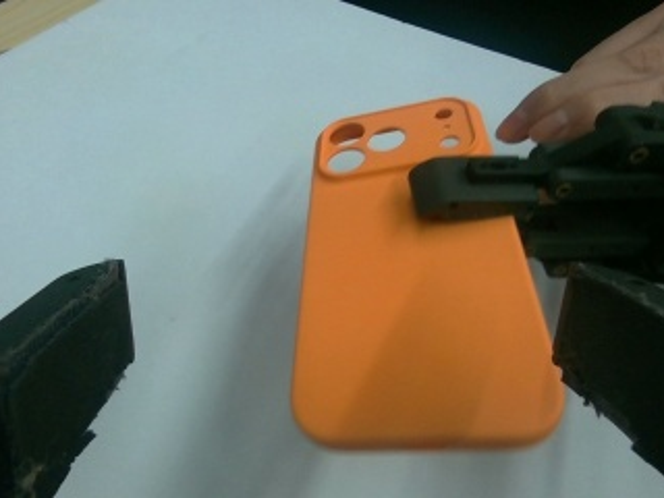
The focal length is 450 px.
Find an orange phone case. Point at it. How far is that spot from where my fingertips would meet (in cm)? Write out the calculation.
Where the fingertips would meet: at (343, 274), depth ≈ 11.2 cm
Orange phone case: at (413, 281), depth ≈ 14.0 cm
Ahead = object depth - fingertip depth = 14.0 - 11.2 = 2.8 cm
Right of the fingertips ≈ 2.4 cm
Down from the fingertips ≈ 0.4 cm
Distance = √(ahead² + right² + down²) = √(2.8² + 2.4² + 0.4²) = 3.7 cm
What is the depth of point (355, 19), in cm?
44.5
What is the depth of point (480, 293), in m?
0.132
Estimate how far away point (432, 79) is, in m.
0.396
